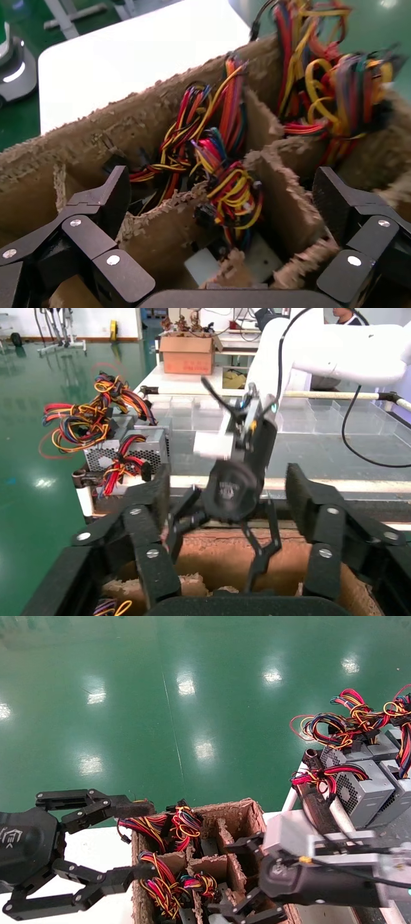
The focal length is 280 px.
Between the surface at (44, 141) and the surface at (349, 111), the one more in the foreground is the surface at (349, 111).
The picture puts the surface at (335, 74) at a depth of 20.5 cm.
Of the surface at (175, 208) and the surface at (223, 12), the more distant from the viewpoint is the surface at (223, 12).
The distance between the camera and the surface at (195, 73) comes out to 27.3 cm.
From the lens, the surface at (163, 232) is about 24.8 cm away.
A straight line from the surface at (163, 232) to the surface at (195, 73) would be 15.3 cm long.
